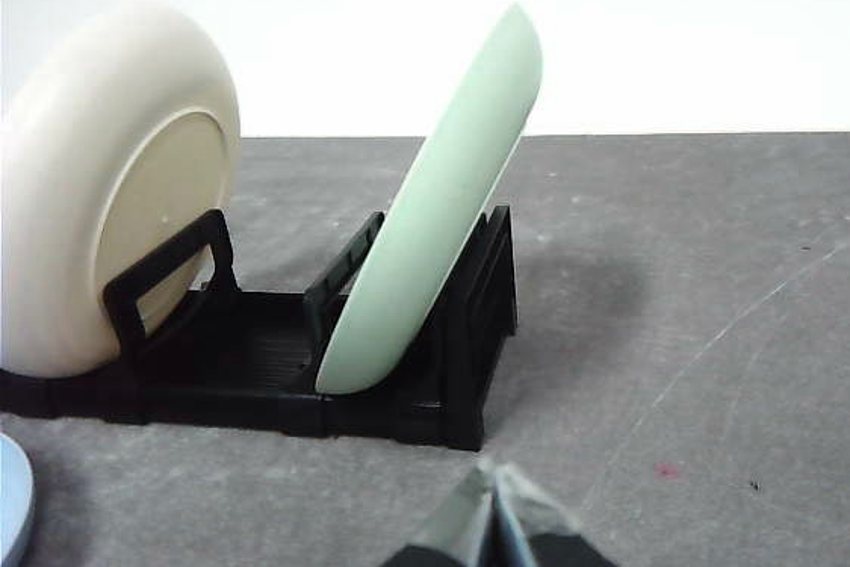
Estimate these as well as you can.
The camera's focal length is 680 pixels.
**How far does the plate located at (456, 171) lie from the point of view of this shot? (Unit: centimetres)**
23.9 cm.

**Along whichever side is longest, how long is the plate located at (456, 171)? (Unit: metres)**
0.170 m.

